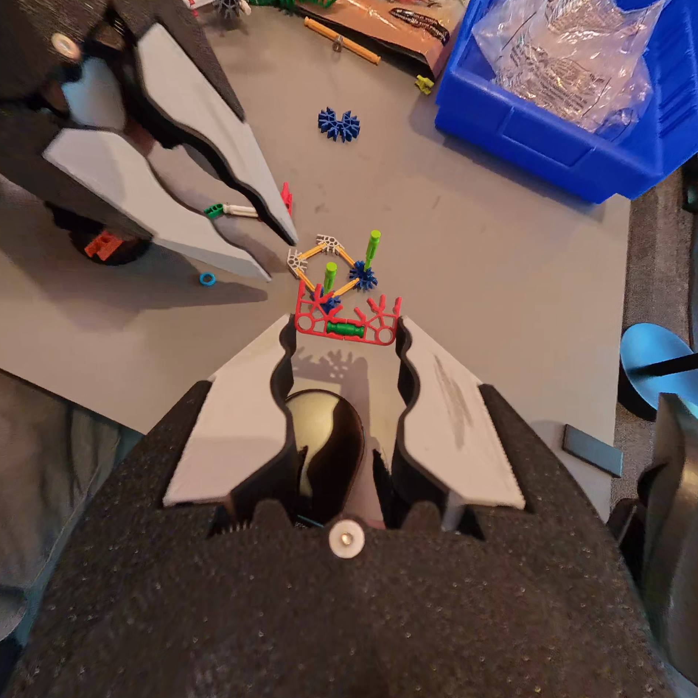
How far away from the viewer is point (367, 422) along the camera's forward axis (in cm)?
18.9

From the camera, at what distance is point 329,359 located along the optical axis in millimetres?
198

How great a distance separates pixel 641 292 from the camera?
4.360 feet

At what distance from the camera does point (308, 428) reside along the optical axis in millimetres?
176

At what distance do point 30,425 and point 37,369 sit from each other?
0.387 ft

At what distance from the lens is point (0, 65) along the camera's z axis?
0.308 ft

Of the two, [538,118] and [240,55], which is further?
[240,55]

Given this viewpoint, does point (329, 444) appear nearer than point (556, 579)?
No

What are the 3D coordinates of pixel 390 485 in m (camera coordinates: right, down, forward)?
(0.025, 0.082, 0.179)

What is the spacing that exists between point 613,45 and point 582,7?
0.207 ft

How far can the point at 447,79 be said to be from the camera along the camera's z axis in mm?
246

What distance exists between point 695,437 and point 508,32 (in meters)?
0.352

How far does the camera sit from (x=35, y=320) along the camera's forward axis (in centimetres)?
17.2

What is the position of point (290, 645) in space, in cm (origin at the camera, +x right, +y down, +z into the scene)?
(-0.8, 4.0, 4.0)

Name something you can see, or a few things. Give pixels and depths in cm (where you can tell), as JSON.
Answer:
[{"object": "long orange rod", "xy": [340, 39], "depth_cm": 30.1}, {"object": "green-and-white rod", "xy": [229, 209], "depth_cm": 21.6}, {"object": "blue ring", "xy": [206, 279]}, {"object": "blue bin", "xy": [551, 141], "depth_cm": 25.6}]

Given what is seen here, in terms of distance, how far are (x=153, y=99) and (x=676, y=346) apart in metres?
1.692

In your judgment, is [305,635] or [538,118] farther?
[538,118]

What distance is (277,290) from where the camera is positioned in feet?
0.682
